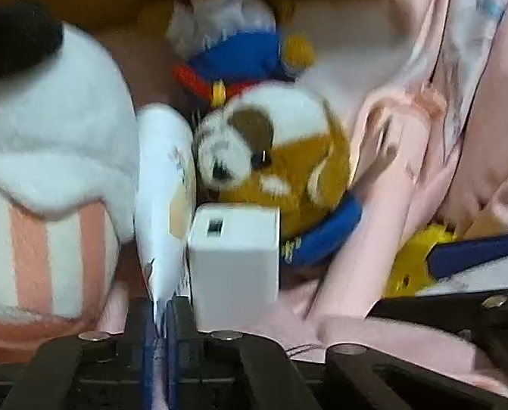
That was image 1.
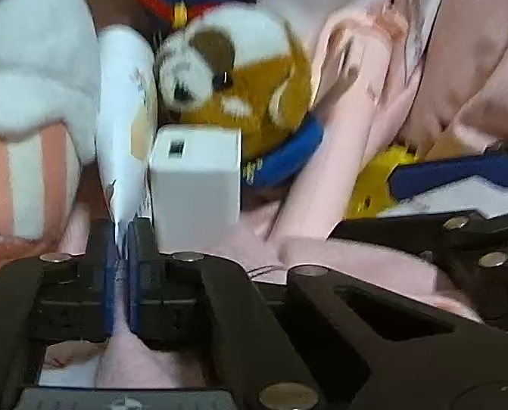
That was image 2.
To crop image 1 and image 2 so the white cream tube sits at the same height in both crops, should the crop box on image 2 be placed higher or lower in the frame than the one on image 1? higher
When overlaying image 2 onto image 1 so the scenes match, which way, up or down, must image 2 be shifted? down
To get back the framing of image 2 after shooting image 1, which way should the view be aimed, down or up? down
